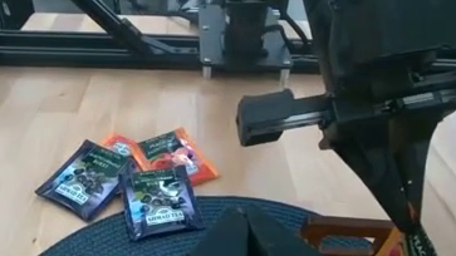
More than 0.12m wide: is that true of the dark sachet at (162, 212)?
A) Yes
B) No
B
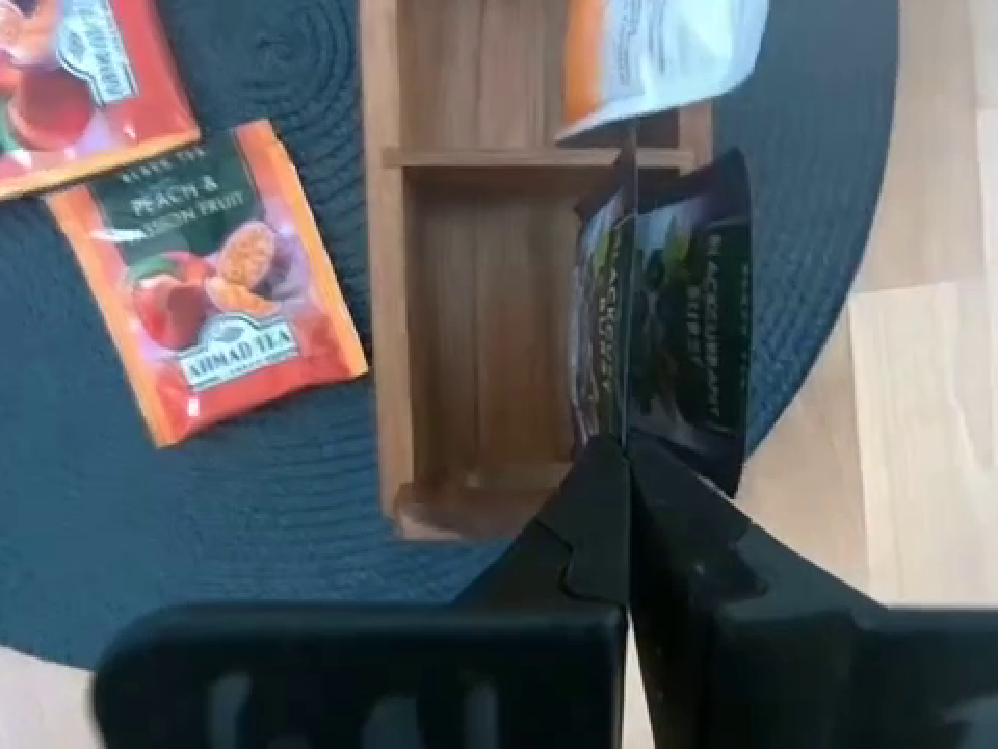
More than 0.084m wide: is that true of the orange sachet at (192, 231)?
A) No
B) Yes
A
